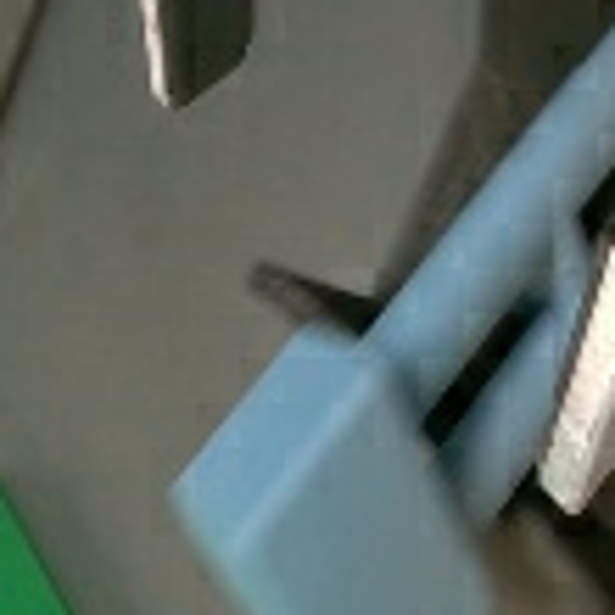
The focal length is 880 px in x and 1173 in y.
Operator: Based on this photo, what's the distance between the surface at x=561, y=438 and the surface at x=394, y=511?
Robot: Somewhere around 6.4 centimetres.
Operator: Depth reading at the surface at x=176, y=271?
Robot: Depth: 36.5 centimetres.
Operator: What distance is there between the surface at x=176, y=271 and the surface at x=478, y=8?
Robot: 14.3 centimetres or so.
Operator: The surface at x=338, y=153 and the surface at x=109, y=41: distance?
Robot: Around 12.8 centimetres, point to point.
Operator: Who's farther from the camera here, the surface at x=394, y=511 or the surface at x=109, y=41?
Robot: The surface at x=109, y=41 is the more distant one.
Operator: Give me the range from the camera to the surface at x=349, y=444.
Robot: The depth is 17.7 centimetres.
